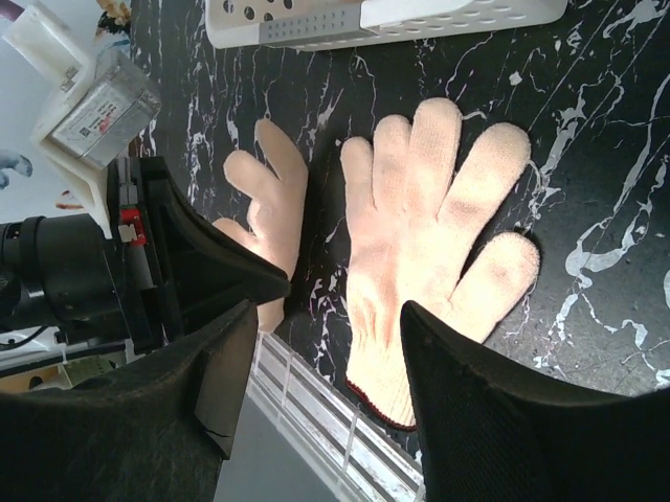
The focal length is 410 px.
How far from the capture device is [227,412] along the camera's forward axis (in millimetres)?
107

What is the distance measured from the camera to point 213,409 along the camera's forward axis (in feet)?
0.31

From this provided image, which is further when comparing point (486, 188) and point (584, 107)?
point (486, 188)

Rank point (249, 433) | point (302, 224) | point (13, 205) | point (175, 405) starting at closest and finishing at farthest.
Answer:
point (175, 405) < point (302, 224) < point (249, 433) < point (13, 205)

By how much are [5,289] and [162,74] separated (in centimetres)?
42.7

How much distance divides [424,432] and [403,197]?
18.0 centimetres

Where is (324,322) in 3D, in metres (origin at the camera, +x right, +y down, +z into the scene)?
(-0.010, 0.057, 0.351)

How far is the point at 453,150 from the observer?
0.24m

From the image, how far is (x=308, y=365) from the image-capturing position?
1.230ft

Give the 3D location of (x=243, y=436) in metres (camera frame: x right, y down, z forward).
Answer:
(-0.109, 0.213, 0.481)

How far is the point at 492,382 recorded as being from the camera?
0.07m

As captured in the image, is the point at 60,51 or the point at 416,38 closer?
the point at 60,51

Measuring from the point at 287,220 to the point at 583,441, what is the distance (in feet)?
0.98

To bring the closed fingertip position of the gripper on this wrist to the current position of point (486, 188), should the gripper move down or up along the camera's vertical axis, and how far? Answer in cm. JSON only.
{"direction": "up", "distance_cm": 5.7}

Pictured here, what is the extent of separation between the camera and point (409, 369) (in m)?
0.13

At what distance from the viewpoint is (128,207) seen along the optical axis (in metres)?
0.19

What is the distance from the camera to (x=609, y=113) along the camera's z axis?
0.19m

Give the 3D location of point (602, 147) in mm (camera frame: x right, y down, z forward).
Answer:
(124, -50, 189)

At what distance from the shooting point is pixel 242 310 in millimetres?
128

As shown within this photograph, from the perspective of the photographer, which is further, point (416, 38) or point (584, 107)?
point (416, 38)

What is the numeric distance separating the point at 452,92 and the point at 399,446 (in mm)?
248

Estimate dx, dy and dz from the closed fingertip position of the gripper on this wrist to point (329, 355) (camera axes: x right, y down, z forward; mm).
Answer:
(-3, 66, 202)

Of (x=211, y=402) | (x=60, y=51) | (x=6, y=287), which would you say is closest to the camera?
(x=211, y=402)

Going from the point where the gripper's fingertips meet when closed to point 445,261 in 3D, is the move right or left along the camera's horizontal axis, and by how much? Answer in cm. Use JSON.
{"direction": "right", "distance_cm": 6.9}

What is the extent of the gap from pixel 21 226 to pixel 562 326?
0.921ft

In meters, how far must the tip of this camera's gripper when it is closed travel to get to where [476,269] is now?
0.12

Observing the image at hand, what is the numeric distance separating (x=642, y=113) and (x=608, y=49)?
3.3 cm
